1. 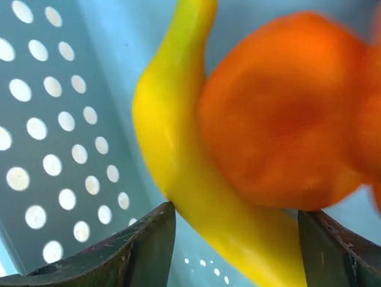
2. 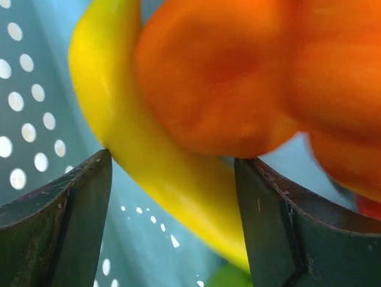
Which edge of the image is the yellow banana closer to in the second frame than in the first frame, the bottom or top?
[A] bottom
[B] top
B
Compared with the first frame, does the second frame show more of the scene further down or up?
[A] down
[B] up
A
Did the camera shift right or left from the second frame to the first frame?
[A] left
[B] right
A
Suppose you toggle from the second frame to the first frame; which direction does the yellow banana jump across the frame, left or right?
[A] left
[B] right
B
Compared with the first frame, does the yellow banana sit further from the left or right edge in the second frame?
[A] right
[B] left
A
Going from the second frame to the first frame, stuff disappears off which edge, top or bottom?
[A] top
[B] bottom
B
